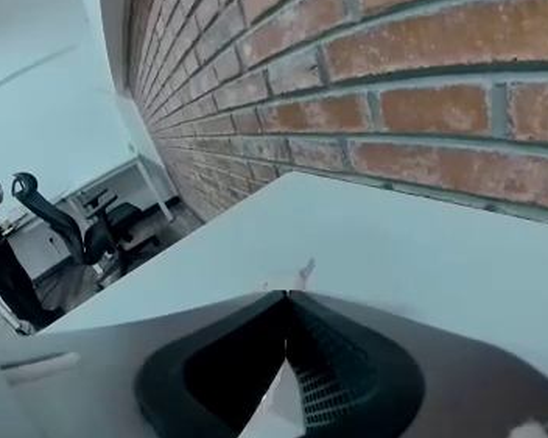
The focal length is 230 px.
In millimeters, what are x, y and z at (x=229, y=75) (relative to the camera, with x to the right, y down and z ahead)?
(-88, -268, 390)

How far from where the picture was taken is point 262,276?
21.9 centimetres

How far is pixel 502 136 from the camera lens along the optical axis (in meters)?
0.13

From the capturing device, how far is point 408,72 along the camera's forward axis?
0.16 m

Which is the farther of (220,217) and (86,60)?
(86,60)

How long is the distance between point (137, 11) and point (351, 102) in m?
0.99

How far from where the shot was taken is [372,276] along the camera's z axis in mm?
175

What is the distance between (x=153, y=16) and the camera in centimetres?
53.2

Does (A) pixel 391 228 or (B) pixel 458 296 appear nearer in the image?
(B) pixel 458 296

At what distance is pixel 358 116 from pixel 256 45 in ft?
0.64

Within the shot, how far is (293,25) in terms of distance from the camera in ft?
0.72

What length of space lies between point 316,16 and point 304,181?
0.22 metres

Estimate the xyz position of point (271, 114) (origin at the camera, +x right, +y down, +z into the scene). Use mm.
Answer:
(-5, -171, 359)

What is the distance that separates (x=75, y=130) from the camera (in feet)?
5.98

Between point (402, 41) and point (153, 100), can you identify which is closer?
point (402, 41)

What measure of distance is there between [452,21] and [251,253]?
0.912 ft

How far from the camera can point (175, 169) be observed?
5.575 feet
